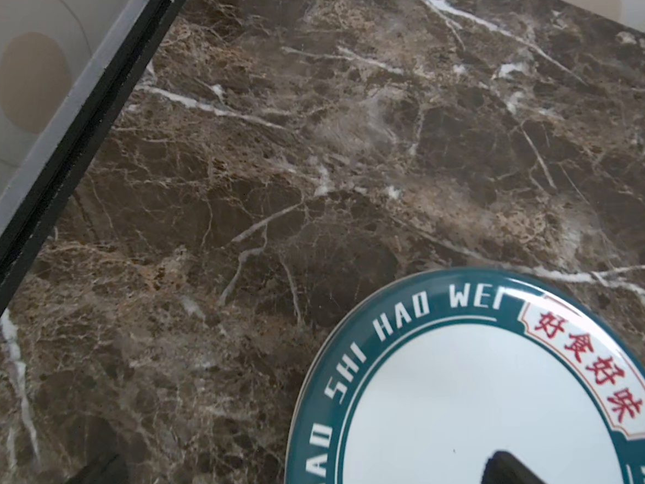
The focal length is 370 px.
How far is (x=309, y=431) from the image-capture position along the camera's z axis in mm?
150

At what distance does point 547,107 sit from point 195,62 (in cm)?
24.0

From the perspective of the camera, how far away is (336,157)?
0.233 m

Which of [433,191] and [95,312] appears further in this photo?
[433,191]

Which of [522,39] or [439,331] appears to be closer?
[439,331]

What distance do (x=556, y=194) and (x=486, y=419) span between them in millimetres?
148

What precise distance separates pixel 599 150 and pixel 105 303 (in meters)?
0.323

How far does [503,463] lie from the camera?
8.6cm

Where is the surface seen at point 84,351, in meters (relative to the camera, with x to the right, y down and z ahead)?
(-0.119, 0.051, 0.177)

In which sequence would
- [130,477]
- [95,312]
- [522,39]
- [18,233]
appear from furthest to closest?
1. [522,39]
2. [18,233]
3. [95,312]
4. [130,477]

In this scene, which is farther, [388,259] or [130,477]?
[388,259]

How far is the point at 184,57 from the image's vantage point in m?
0.239

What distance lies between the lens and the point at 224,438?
0.572 ft

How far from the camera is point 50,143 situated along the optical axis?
25.5 centimetres

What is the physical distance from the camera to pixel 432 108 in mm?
255

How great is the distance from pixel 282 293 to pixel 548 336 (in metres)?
0.135

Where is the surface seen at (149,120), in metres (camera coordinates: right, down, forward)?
(-0.105, -0.068, 0.222)

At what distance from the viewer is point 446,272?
0.593 ft

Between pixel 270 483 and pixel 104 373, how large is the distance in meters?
0.096

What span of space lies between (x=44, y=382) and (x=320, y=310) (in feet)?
0.461

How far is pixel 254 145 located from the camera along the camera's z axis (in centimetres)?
22.7

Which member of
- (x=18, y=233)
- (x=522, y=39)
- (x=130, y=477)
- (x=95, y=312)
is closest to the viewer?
(x=130, y=477)

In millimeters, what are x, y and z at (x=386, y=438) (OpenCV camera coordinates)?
(28, 83, 164)
